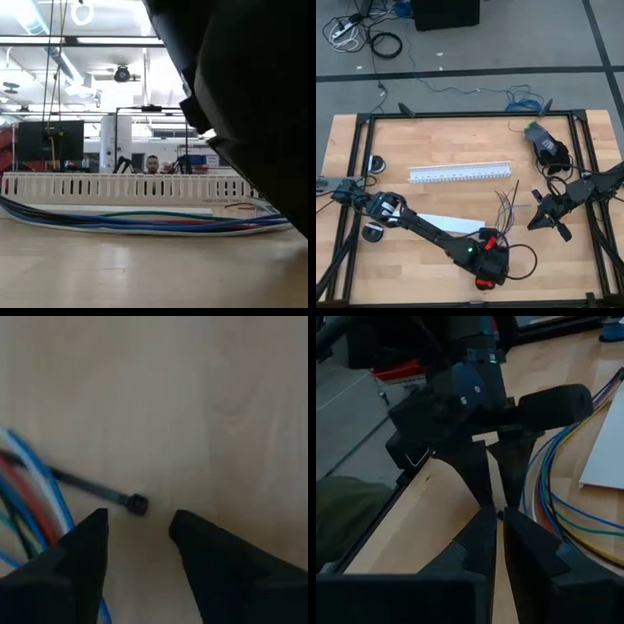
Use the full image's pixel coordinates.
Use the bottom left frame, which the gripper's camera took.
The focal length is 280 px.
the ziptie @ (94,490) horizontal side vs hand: left
